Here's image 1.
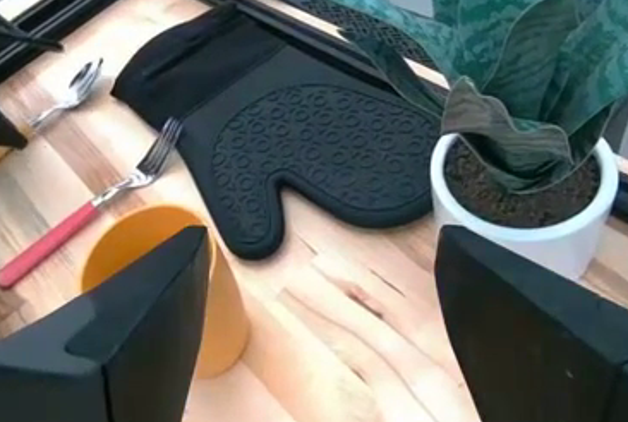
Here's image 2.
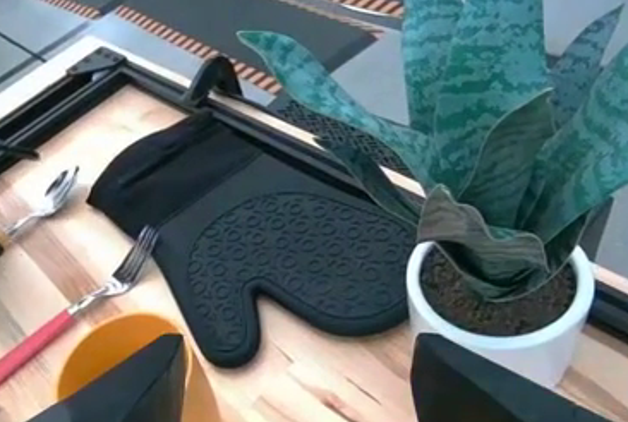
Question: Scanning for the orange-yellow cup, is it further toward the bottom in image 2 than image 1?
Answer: yes

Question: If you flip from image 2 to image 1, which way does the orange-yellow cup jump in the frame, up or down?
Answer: up

